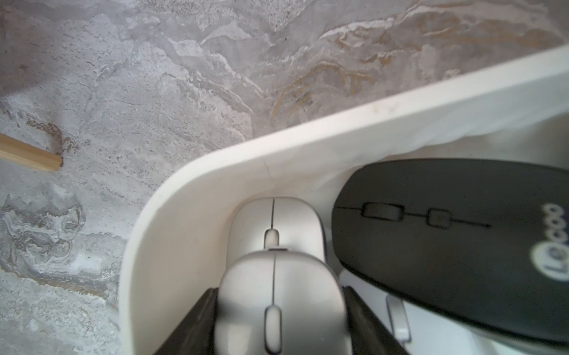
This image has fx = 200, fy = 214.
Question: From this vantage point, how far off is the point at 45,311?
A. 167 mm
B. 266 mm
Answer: A

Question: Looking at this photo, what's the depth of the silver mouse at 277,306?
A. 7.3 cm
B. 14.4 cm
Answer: A

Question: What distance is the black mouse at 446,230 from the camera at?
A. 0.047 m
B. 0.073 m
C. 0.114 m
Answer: B

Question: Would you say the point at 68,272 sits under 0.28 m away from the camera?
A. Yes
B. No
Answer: A

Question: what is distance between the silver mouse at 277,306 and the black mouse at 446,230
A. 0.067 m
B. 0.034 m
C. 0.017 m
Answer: A

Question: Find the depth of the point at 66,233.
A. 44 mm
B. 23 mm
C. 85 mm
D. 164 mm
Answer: D

